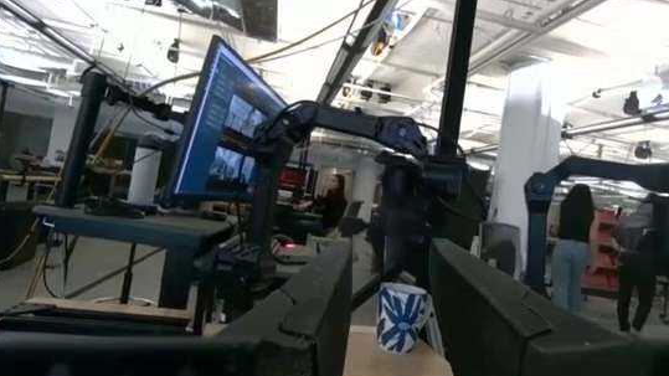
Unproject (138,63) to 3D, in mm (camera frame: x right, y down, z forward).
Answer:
(-2251, -1430, 4717)

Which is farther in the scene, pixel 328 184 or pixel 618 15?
pixel 328 184

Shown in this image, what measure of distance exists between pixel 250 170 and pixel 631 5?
3.040m

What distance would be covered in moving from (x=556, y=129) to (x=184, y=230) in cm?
347.5

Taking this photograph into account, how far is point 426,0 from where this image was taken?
2.902 meters

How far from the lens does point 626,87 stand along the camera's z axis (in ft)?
12.460

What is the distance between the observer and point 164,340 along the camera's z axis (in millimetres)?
37

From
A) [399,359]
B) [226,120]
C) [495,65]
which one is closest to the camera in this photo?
[399,359]

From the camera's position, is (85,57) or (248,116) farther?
(85,57)

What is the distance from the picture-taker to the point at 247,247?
74.1cm

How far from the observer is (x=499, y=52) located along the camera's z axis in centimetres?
332.6

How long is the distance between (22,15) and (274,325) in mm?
5580

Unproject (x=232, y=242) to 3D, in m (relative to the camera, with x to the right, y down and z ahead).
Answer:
(-0.192, 0.103, 0.774)

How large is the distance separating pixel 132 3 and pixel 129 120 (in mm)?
3186

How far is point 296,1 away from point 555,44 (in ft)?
7.439

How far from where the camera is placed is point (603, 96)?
13.132 ft

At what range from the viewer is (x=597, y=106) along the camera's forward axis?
163.52 inches

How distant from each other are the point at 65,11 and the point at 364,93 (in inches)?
127.08

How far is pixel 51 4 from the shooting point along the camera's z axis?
4.107 m

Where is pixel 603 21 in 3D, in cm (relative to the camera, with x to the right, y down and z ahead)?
(209.3, -129.3, 297.6)

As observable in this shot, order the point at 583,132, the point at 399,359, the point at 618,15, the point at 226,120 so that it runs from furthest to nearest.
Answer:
the point at 583,132, the point at 618,15, the point at 226,120, the point at 399,359

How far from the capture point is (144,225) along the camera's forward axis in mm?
1019

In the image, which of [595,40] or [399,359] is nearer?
[399,359]
